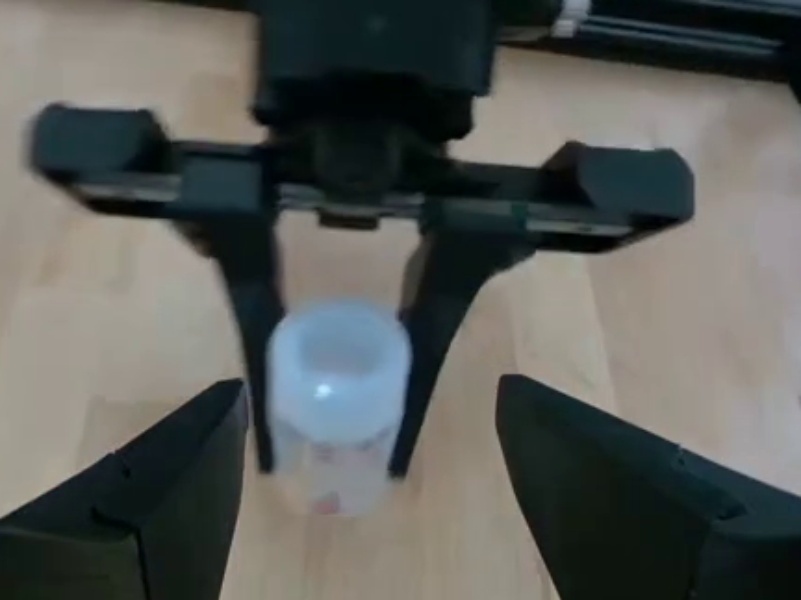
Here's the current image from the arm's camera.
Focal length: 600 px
The TCP must translate sideways to align with the small white bottle near (340, 350), by 0.005 metres to the left.
